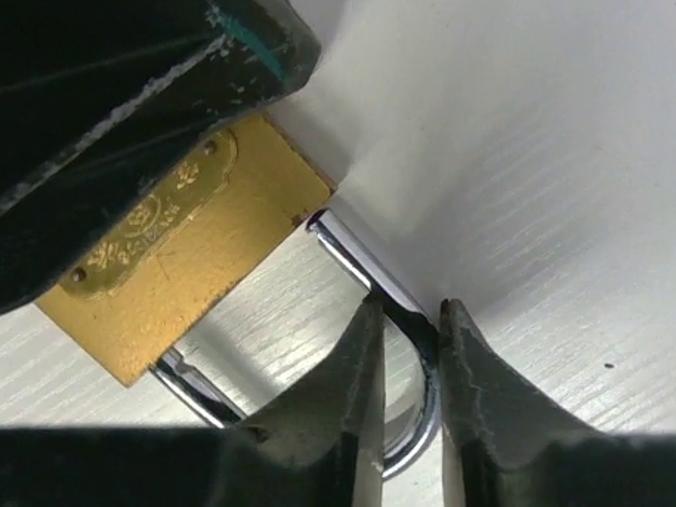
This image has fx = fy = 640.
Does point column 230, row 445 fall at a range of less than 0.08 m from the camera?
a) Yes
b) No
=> a) Yes
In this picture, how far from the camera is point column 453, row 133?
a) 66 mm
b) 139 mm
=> b) 139 mm
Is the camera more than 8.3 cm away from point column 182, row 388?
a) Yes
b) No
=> a) Yes
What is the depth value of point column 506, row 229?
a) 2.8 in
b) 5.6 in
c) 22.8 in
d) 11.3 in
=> b) 5.6 in
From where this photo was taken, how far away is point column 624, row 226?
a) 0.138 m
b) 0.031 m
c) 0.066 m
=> a) 0.138 m
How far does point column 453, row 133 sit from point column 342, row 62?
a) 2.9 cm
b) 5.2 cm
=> a) 2.9 cm
